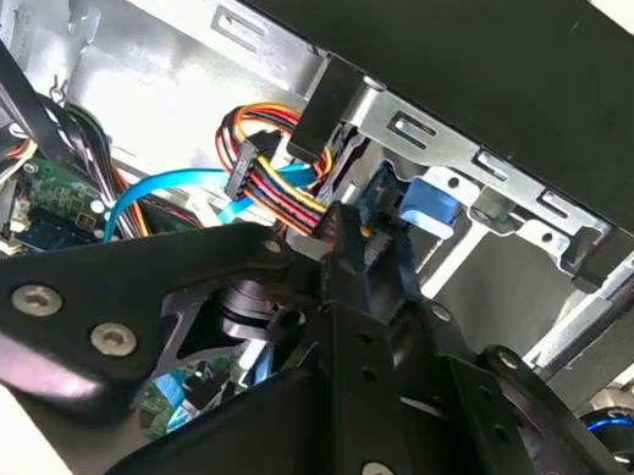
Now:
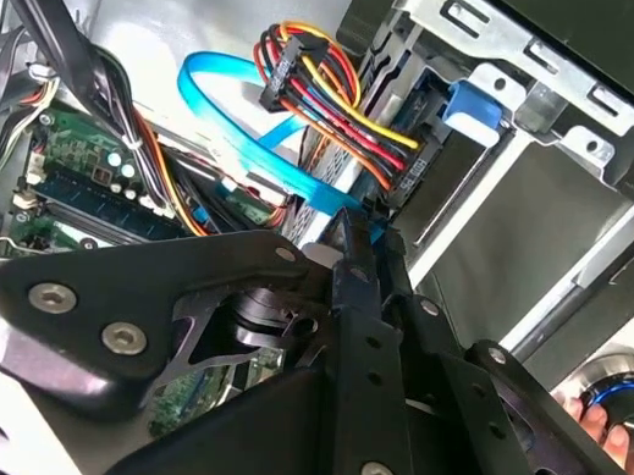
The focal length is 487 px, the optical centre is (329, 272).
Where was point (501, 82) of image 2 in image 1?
[454, 181]
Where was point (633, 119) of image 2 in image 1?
[583, 220]
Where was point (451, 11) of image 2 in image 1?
[398, 126]
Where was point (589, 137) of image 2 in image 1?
[544, 229]
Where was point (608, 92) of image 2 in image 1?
[557, 196]
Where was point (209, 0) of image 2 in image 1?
[189, 53]
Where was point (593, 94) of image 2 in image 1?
[542, 198]
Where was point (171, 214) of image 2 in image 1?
hidden
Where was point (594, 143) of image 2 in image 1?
[549, 235]
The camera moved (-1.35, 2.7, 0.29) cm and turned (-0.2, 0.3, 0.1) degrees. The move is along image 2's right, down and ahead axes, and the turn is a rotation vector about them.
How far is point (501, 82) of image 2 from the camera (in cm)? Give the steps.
Match in image 1: (454, 181)
Lens distortion: small
Without the rotation = (454, 181) rotated by (0.2, -0.3, -0.1) degrees = (451, 179)
Shift in y = 179 - 82 = 97 px
Pixels from centre = 179 - 272 = -93 px
Depth = (focal length * move down - pixels from centre * move ahead) / shift = (487 * 2.7 - (-93) * 0.29) / 97 = (1314.9 - (-26.97)) / 97 = 1341.87 / 97 = 13.8 cm
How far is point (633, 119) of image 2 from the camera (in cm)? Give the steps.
Match in image 1: (583, 220)
Lens distortion: small
Without the rotation = (583, 220) rotated by (0.2, -0.3, -0.1) degrees = (580, 218)
Shift in y = 218 - 119 = 99 px
Pixels from centre = 218 - 272 = -54 px
Depth = (focal length * move down - pixels from centre * move ahead) / shift = (487 * 2.7 - (-54) * 0.29) / 99 = (1314.9 - (-15.66)) / 99 = 1330.56 / 99 = 13.4 cm
